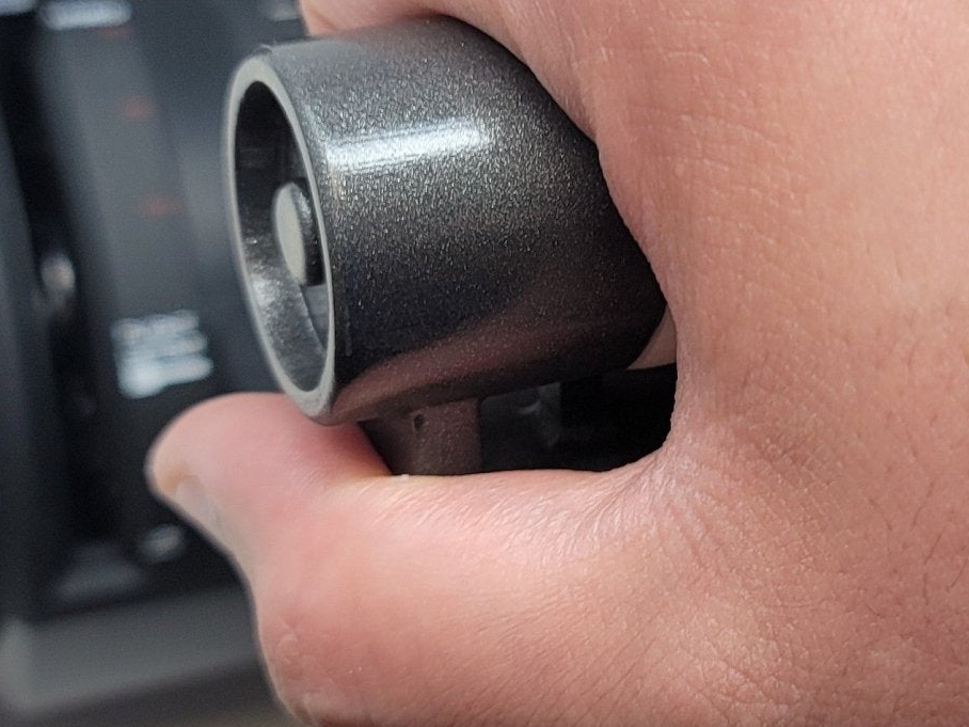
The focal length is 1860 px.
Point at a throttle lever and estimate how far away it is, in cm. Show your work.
Position in the image: (423, 235)
Opposite edges: (269, 47), (540, 383)
Size in pixels = sqrt((540 - 269)^2 + (383 - 47)^2) = 432 px
True size ≈ 3.9 cm
Depth = focal length * true size / size in pixels = 1860 * 3.9 / 432 = 16.8 cm
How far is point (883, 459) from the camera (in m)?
0.15
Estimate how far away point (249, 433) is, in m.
0.20
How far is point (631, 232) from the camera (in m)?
0.17
